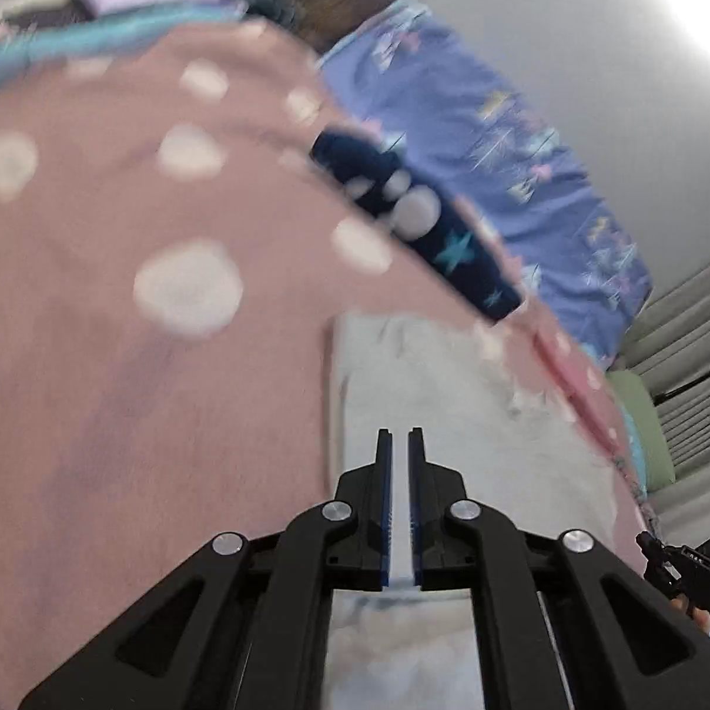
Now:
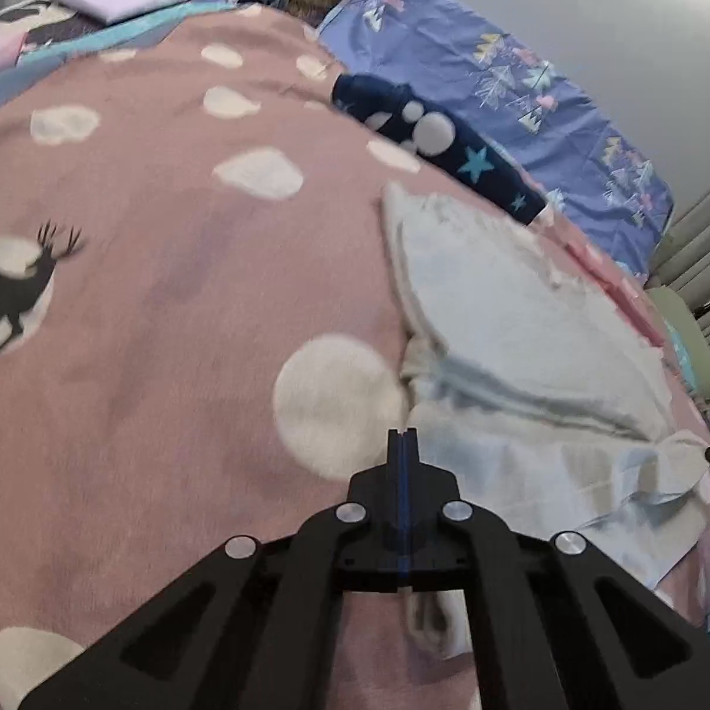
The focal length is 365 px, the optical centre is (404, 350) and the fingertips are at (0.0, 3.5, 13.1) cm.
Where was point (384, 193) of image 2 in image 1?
[337, 323]
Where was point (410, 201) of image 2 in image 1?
[367, 328]
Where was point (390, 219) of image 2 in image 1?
[337, 365]
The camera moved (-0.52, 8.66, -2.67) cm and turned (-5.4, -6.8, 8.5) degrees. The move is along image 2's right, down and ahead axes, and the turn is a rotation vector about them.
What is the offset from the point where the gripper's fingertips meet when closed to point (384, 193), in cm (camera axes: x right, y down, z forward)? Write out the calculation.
Same point in image 1: (337, 323)
Lens distortion: too large to triangulate
Estimated depth ≈ 26.7 cm
Right of the camera ≈ -1.6 cm
Down from the camera ≈ -12.4 cm
Offset = (right, down, depth) - fingertips = (-1.6, -12.4, 26.7) - (0.0, 3.5, 13.1) = (-1.6, -15.9, 13.6) cm
Between the fingers? no
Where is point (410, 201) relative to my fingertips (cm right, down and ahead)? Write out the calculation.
Same point in image 1: (367, 328)
Lens distortion: too large to triangulate
Estimated depth ≈ 28.3 cm
Right of the camera ≈ 0.5 cm
Down from the camera ≈ -12.3 cm
Offset = (right, down, depth) - fingertips = (0.5, -12.3, 28.3) - (0.0, 3.5, 13.1) = (0.5, -15.8, 15.2) cm
Between the fingers? no
